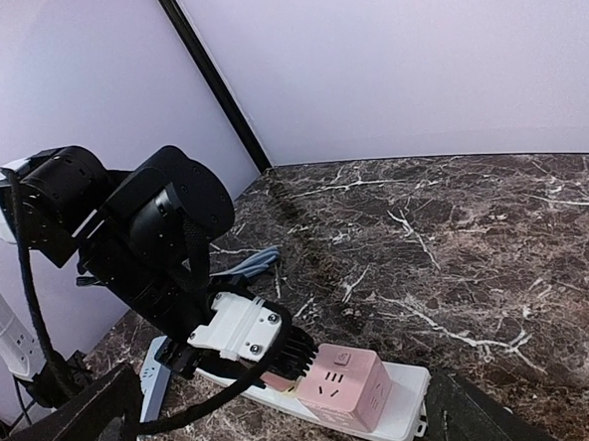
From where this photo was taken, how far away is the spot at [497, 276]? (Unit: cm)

35.9

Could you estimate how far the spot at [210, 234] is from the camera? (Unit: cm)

20.5

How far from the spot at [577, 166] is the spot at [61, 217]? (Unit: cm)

65.4

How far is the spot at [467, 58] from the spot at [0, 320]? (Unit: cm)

82.0

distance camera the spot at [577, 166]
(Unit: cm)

41.3

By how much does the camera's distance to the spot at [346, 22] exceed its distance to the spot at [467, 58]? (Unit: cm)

8.4

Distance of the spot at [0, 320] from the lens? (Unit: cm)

32.8

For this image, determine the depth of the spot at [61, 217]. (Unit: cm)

18.9

